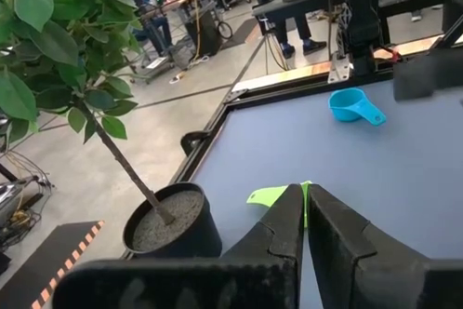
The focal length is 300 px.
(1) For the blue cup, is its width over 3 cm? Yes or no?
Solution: yes
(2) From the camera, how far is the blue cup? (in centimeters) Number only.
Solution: 58.0
